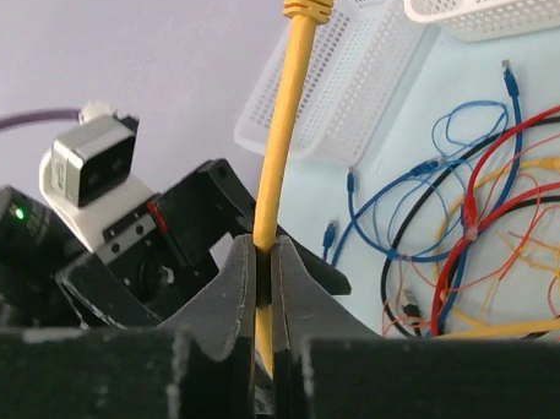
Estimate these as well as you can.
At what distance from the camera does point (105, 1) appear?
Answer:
0.714 metres
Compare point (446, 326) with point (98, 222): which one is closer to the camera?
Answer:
point (98, 222)
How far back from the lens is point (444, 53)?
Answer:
0.641 metres
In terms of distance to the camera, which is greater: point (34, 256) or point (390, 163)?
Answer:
point (390, 163)
